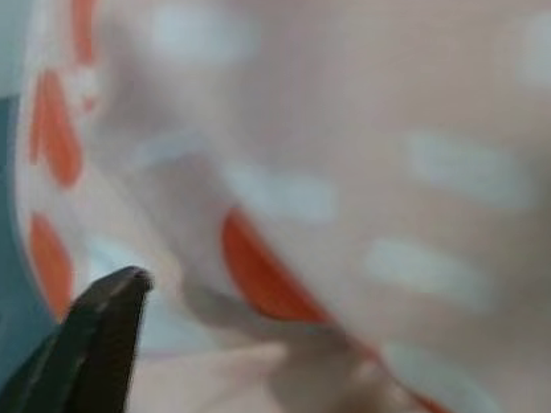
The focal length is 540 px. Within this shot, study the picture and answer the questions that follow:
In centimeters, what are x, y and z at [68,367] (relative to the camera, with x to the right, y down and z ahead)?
(-3.1, 2.4, 8.1)

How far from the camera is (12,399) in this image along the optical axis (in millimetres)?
76

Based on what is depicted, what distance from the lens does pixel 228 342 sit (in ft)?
0.44

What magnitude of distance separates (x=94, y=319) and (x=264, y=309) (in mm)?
40

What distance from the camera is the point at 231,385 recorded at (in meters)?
0.14

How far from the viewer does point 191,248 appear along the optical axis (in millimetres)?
116

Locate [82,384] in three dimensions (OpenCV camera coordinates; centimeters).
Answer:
(-2.9, 2.7, 8.2)

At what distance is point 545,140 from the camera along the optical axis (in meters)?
0.08

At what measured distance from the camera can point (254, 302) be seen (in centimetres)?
11.9

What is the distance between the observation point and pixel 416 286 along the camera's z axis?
3.41 inches

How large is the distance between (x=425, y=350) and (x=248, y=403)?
58 mm

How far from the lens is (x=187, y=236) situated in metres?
0.11

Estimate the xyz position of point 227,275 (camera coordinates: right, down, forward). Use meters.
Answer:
(-0.010, 0.015, 0.116)

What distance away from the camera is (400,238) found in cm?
8.4
